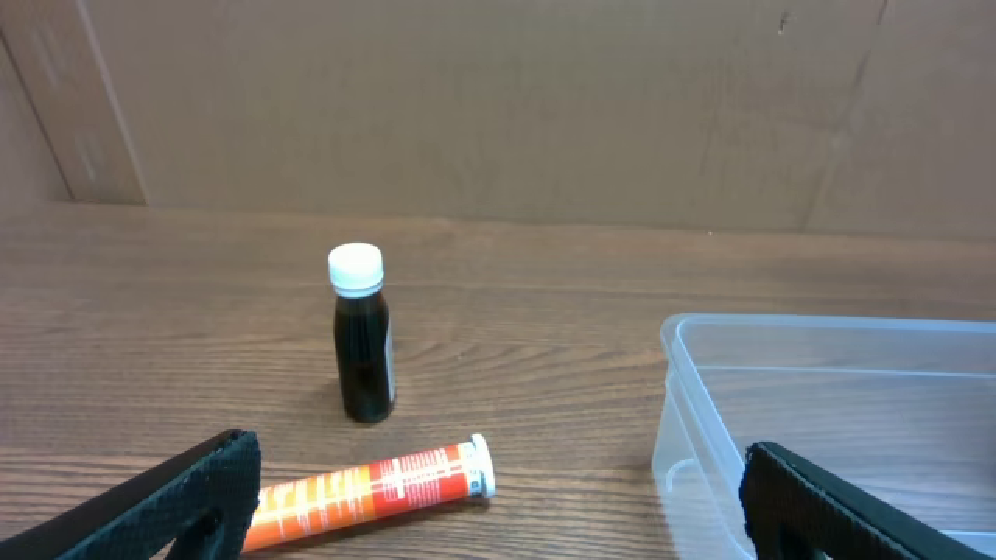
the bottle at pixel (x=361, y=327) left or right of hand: left
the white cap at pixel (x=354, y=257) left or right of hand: left
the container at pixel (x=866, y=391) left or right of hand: right
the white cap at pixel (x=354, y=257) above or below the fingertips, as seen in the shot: above
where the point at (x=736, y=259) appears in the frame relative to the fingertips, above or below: above
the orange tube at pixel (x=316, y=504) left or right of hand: left
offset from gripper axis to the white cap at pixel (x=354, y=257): left: 82 millimeters, down: 40 millimeters
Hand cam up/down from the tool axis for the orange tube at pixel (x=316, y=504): down
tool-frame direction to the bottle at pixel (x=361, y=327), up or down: down
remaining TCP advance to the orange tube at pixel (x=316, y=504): 102 millimeters
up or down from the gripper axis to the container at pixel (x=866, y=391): down
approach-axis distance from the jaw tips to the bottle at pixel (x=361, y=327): 179 millimeters
